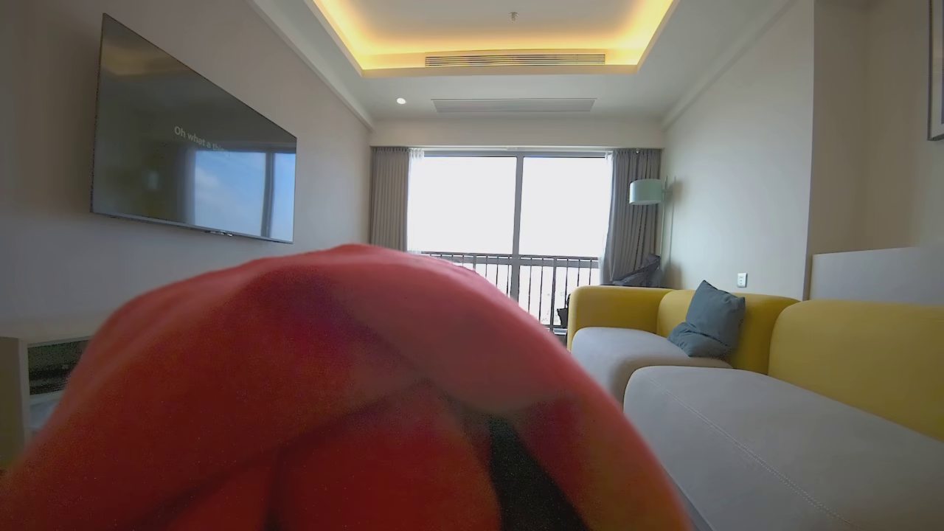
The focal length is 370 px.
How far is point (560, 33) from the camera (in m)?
2.687
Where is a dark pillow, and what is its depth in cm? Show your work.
Pixel: (706, 336)
Edges: (693, 356), (731, 294)
Apparent size = √((731 − 693)² + (356 − 294)²) = 73 px
Physical size ≈ 33.0 cm
Distance from the camera = focal length × physical size ÷ apparent size = 370 × 33.0 ÷ 73 = 167.3 cm
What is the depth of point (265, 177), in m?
2.140
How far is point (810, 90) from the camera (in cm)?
173.6
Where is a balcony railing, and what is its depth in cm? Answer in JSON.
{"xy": [539, 279], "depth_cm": 383.5}
